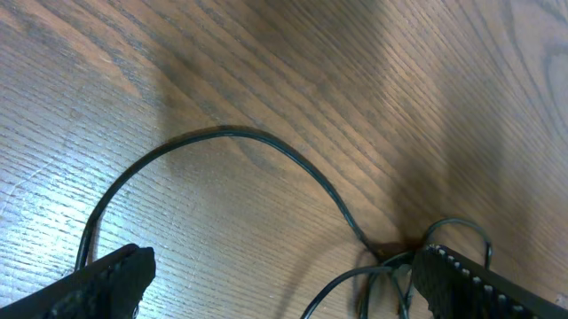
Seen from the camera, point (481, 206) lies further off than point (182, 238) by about 10.5 cm.
